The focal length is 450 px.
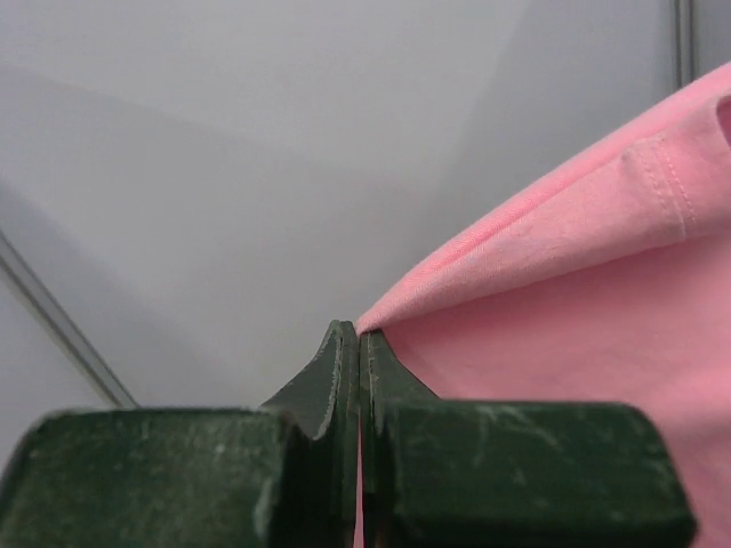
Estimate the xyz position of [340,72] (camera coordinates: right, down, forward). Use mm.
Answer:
(-41, -327, 715)

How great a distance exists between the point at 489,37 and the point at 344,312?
548 millimetres

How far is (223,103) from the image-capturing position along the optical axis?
681 mm

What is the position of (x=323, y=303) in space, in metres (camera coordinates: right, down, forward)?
(-0.079, 0.049, 0.831)

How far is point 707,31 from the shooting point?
0.82m

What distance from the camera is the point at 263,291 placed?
79.0 cm

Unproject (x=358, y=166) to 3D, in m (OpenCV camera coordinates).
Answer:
(-0.015, -0.189, 0.770)

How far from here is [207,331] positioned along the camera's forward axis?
2.572 feet

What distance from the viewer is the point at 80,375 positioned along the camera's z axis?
70.6cm

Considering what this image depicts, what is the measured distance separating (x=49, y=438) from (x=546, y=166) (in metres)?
0.95

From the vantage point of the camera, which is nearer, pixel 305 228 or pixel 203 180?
pixel 203 180

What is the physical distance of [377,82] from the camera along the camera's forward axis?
2.414 ft

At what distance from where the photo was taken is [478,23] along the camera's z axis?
0.75 m

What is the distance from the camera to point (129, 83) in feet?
2.09

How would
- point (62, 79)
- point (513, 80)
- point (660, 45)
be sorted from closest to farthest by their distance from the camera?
1. point (62, 79)
2. point (513, 80)
3. point (660, 45)

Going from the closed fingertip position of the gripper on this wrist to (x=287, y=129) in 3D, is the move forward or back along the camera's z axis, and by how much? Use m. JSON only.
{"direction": "forward", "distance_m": 0.569}

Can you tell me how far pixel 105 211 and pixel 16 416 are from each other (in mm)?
304

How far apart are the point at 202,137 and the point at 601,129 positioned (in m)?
0.75

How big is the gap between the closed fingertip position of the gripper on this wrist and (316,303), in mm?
684

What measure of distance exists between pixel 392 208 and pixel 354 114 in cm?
17.4

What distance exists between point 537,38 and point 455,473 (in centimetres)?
92.3

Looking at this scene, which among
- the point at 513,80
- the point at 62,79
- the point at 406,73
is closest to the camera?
the point at 62,79

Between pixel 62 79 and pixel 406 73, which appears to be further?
pixel 406 73

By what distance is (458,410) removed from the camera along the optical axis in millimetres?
34

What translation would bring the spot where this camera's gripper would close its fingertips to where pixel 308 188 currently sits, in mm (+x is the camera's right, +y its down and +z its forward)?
(-94, -166, 608)

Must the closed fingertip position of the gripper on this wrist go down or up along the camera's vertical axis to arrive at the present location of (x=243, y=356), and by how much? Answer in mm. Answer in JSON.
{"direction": "down", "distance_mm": 129}

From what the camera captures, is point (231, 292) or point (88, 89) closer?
point (88, 89)
